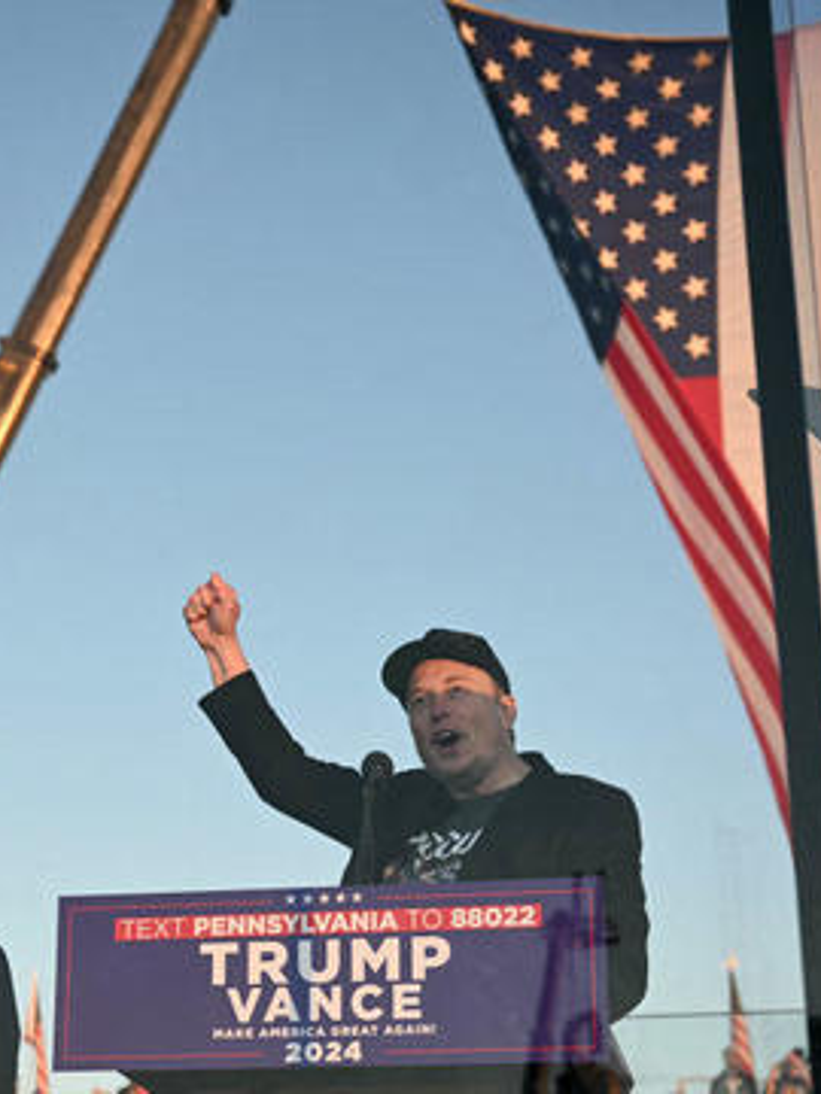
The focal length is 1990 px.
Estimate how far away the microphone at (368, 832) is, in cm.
435.2
